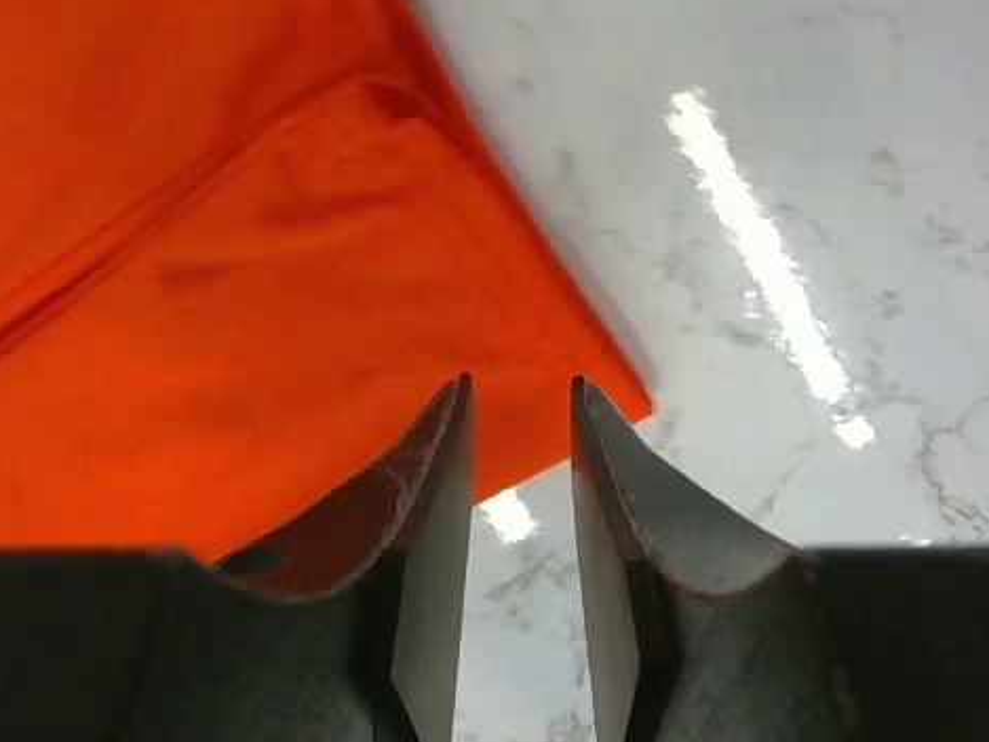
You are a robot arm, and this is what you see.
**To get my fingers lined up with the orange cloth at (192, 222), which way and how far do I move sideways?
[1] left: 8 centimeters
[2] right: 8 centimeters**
[1] left: 8 centimeters

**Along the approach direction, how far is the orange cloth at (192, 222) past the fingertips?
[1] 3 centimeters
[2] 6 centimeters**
[2] 6 centimeters

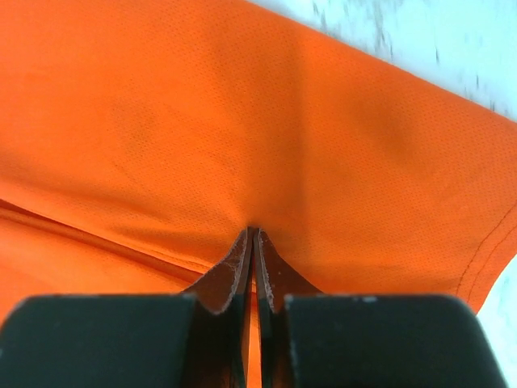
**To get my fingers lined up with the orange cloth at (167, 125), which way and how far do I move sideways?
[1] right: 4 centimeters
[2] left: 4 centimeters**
[2] left: 4 centimeters

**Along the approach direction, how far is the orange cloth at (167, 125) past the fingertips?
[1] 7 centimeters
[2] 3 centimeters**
[2] 3 centimeters

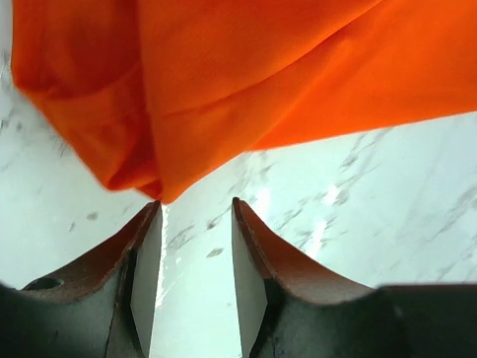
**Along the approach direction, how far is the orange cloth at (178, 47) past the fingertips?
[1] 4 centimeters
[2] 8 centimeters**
[1] 4 centimeters

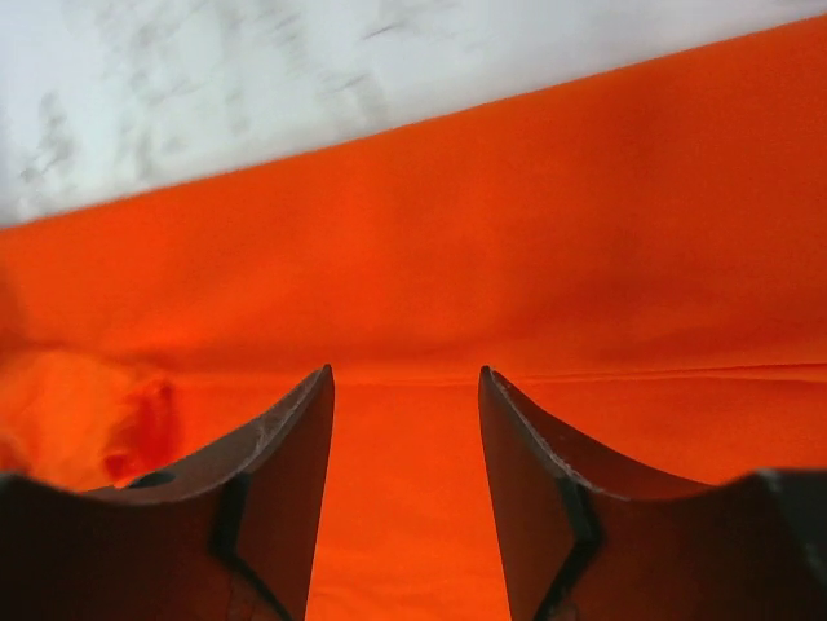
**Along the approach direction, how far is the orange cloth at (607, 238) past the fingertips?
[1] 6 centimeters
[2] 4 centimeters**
[1] 6 centimeters

